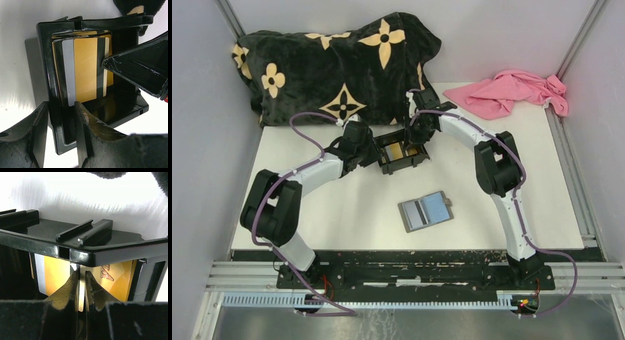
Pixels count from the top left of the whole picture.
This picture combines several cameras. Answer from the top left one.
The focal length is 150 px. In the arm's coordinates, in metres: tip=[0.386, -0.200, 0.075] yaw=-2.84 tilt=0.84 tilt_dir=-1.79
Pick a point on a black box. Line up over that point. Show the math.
Black box: at (43, 63)
Going straight down, the gripper lands at: (37, 91)
Gap right in the picture ≈ -0.022 m, after correcting for the viewing angle (in raw pixels, the point is right of the landing spot)
Gap up in the picture ≈ 0.040 m
Picture right, in the arm's axes = (cos(yaw), sin(yaw)) = (cos(-2.84), sin(-2.84)) = (-0.955, -0.297)
Picture up, in the arm's axes = (-sin(yaw), cos(yaw)) = (0.297, -0.955)
Move = gap right * picture right + gap up * picture up = -0.022 * (-0.955, -0.297) + 0.040 * (0.297, -0.955) = (0.033, -0.032) m
Goal = tip + move = (0.386, -0.200) + (0.033, -0.032) = (0.419, -0.232) m
Length of the move = sqrt(0.033^2 + (-0.032)^2) = 0.046 m
Lined up before moving (within 0.02 m)? 0.046 >= 0.02, so no
